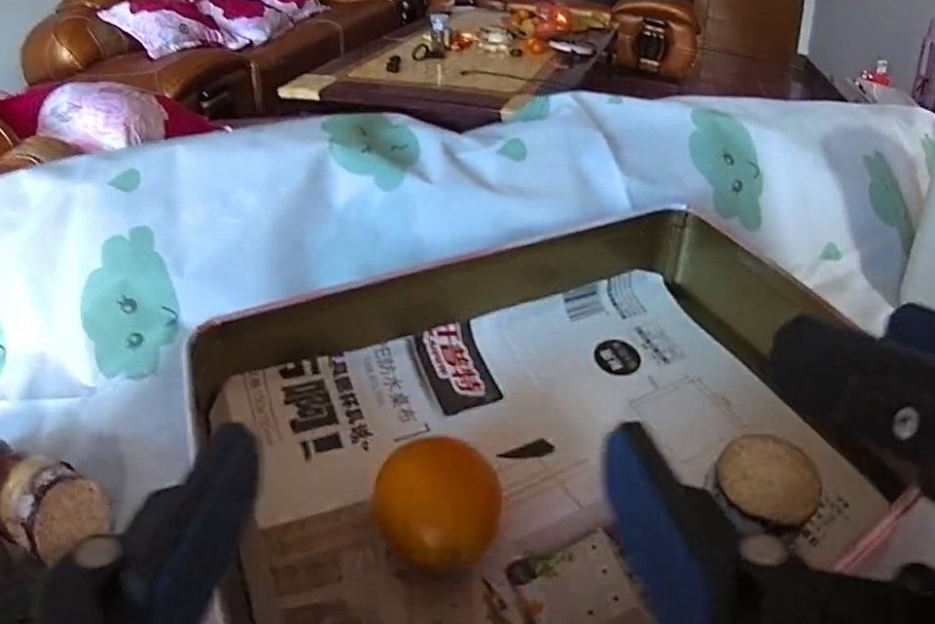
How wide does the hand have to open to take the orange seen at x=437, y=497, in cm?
roughly 3.5 cm

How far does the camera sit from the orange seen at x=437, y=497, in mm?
It's roughly 145 mm from the lens.

